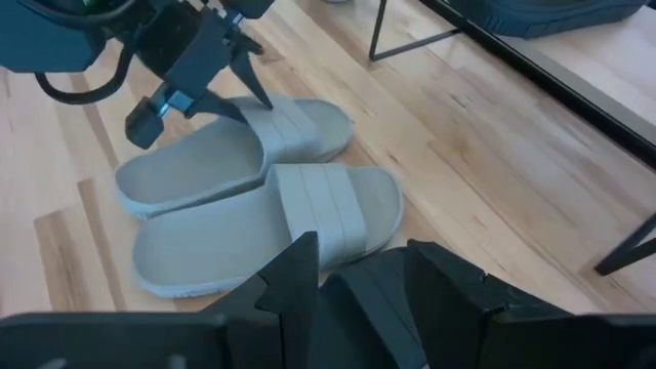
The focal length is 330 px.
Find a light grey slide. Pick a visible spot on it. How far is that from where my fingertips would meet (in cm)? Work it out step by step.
Where the fingertips would meet: at (362, 243), depth ~ 10.9 cm
Light grey slide: at (208, 244), depth ~ 29.9 cm
Forward = object depth - fingertip depth = 29.9 - 10.9 = 19.0 cm
Right of the fingertips ~ -12.0 cm
Down from the fingertips ~ 3.3 cm
Straight-line distance = sqrt(forward**2 + right**2 + down**2) = sqrt(19.0**2 + (-12.0)**2 + 3.3**2) = 22.7 cm
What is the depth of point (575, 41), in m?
0.315
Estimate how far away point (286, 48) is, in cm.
51.7
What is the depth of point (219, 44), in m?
0.255
